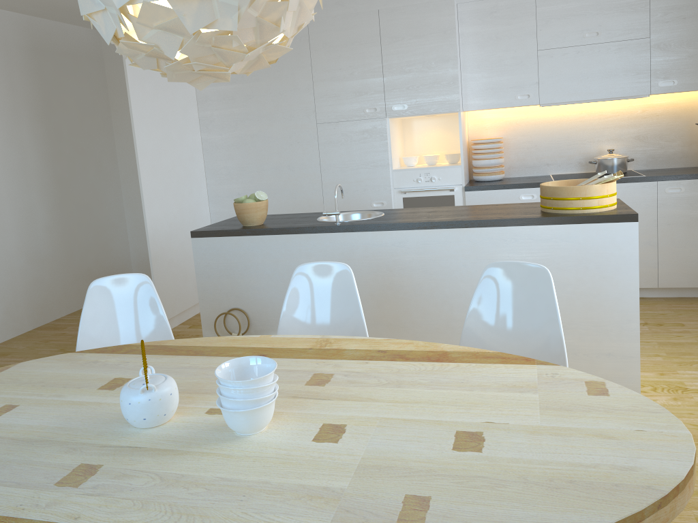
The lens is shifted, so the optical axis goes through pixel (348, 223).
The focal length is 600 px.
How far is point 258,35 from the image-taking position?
1.40m

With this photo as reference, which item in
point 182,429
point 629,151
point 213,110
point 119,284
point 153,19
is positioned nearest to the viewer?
point 153,19

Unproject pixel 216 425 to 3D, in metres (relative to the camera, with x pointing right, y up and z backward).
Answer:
(-0.34, -0.51, -1.53)

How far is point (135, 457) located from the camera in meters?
1.40

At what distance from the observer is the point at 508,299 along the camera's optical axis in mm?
2313

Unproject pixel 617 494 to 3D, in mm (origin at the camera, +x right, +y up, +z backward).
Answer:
(498, -503, -1121)

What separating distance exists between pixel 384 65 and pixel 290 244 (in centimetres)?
212

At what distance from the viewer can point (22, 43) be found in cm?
522

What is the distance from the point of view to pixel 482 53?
15.9ft

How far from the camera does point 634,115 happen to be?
4.96 metres

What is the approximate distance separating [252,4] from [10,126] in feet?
15.1

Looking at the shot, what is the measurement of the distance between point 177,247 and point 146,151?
33.1 inches

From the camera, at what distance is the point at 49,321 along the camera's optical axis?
539 cm

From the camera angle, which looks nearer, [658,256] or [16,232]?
[658,256]

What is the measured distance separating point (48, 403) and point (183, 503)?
0.78 metres

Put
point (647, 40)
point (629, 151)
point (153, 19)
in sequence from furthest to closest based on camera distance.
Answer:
1. point (629, 151)
2. point (647, 40)
3. point (153, 19)

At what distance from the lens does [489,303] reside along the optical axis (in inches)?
92.3

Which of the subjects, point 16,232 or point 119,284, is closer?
point 119,284

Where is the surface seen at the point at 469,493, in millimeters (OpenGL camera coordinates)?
(233, -520, -1161)

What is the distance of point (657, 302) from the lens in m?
4.55

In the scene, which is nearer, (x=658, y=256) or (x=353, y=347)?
(x=353, y=347)

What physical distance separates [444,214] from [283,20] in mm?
2125

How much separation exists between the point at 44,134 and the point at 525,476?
5.39 metres
